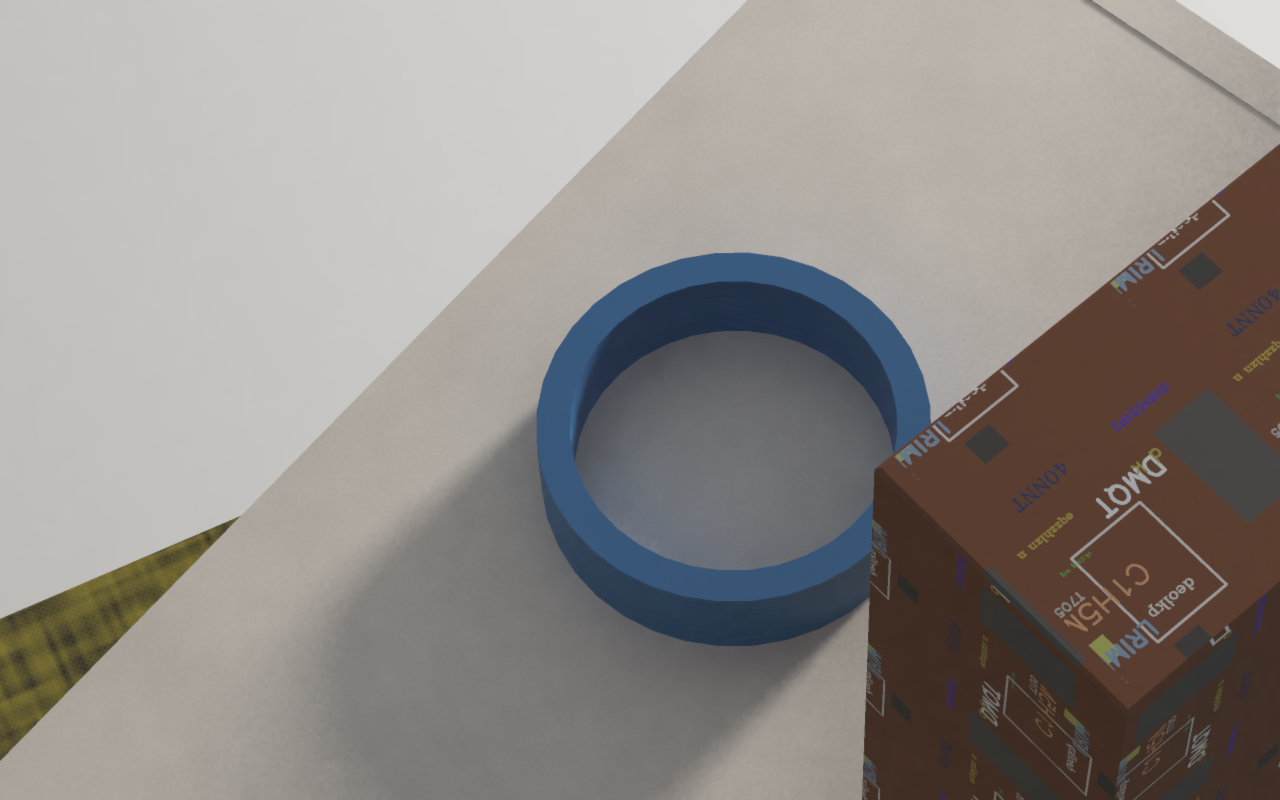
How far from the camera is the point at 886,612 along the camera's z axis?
2.780ft

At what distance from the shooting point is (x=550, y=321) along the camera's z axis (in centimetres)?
105.4

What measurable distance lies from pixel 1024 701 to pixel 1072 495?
44mm

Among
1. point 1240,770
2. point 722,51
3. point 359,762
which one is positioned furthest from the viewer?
point 722,51

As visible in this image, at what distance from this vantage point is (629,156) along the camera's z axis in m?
1.07

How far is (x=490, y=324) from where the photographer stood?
1.05 meters

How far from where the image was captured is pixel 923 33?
1.09 metres

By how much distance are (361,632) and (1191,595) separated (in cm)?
28.2

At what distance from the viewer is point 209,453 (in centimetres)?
222.0

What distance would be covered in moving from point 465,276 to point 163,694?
126.2 cm

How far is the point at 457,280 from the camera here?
7.427 feet

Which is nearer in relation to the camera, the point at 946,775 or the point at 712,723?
the point at 946,775

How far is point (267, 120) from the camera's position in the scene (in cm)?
231.4

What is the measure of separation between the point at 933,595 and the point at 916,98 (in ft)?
0.93

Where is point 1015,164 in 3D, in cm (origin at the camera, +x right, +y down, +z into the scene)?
(9.2, -5.8, 107.1)

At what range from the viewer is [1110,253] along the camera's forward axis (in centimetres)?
105.8

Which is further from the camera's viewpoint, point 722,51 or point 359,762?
point 722,51

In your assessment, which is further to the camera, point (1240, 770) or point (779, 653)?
point (779, 653)

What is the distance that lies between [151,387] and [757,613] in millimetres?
1275

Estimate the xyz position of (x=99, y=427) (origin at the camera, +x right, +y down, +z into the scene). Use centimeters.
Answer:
(-27.6, 1.4, 222.9)

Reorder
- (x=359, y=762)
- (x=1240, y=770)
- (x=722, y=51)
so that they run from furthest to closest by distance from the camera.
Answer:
(x=722, y=51), (x=359, y=762), (x=1240, y=770)

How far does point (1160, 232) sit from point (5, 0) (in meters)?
1.39

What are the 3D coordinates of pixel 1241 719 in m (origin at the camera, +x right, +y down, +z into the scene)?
(0.115, 0.061, 0.835)
